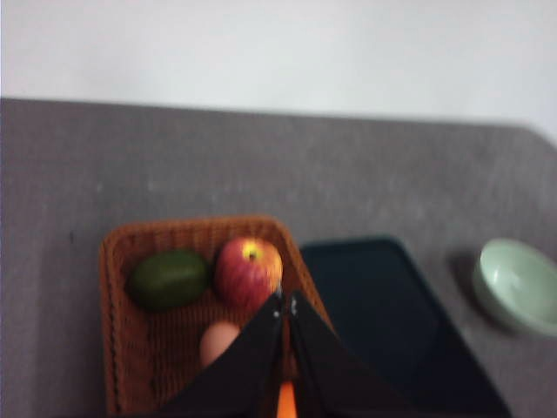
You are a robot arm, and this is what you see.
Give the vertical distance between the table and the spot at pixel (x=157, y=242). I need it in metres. It's 0.046 m up.
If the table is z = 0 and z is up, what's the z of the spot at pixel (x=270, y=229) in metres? It's 0.059 m up.
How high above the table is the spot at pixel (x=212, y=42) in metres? It's 0.119 m up.
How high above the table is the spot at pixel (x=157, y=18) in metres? It's 0.145 m up.
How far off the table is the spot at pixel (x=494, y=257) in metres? It's 0.031 m up.
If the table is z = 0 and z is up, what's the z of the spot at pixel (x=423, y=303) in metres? It's 0.000 m up.
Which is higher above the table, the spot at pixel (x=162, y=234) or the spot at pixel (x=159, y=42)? It's the spot at pixel (x=159, y=42).
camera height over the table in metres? The camera is at 0.390 m.
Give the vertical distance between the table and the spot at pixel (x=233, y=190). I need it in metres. Its height is 0.000 m.
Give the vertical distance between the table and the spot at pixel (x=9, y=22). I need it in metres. It's 0.117 m up.
